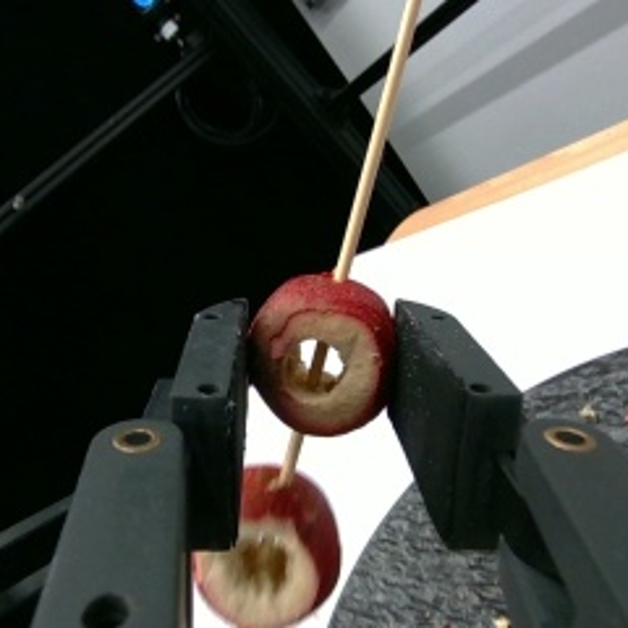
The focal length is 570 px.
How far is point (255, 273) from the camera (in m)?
1.420
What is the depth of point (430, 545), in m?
0.208
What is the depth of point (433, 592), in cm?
19.4
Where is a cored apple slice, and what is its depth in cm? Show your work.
Pixel: (325, 310)
Edges: (321, 276), (321, 435)
Size in the image = 435 - 276 = 159 px
Physical size ~ 3.0 cm
Distance = focal length * physical size / size in the image = 570 * 3.0 / 159 = 10.8 cm
